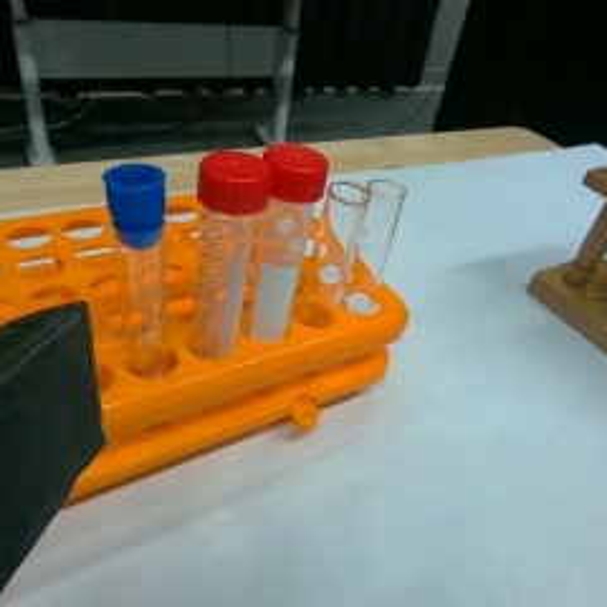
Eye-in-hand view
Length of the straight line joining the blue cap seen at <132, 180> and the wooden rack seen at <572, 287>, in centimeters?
Estimated: 28.0 cm.
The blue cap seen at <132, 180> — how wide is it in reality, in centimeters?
Close to 1.4 cm.
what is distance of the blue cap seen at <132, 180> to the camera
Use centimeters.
Depth: 14.6 cm.
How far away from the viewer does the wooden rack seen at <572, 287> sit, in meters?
Close to 0.335 m.
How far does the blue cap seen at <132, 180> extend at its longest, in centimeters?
Roughly 2.2 cm.
